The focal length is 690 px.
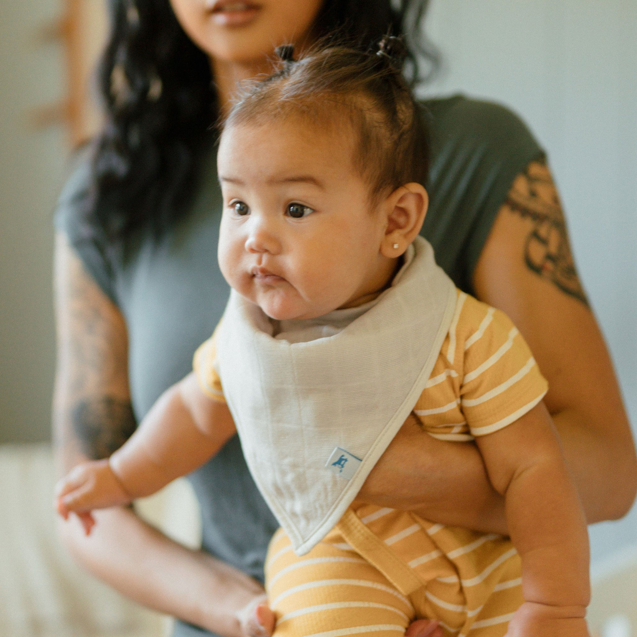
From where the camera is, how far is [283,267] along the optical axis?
1.83 ft

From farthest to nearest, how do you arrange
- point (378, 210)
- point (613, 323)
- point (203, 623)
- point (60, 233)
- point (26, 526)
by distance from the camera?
point (26, 526)
point (613, 323)
point (60, 233)
point (203, 623)
point (378, 210)

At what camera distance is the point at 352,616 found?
613 millimetres

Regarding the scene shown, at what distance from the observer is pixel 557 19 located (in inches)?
62.4

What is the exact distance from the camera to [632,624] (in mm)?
1291

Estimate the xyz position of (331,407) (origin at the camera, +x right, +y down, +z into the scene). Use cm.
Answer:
(1, 8, 62)

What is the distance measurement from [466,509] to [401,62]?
0.42 m

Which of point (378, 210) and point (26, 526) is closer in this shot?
point (378, 210)

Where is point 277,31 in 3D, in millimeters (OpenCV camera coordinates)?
(-48, -336, 803)

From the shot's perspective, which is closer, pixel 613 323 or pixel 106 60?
pixel 106 60

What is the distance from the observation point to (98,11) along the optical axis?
2482 millimetres

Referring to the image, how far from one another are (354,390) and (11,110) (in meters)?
2.61

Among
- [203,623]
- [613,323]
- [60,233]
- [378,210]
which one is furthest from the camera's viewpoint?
[613,323]

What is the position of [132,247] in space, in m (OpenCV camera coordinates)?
(-0.28, -0.11, 1.02)

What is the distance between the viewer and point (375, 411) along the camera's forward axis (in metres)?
0.62

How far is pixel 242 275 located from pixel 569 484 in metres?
0.33

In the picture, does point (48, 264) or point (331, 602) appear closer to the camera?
point (331, 602)

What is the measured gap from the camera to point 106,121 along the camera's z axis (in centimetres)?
112

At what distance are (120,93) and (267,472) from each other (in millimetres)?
761

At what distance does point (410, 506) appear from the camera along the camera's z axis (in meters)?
0.63

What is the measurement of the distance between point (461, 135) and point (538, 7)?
3.16ft

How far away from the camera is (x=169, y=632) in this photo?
4.87 feet

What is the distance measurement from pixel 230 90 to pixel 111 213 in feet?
0.85
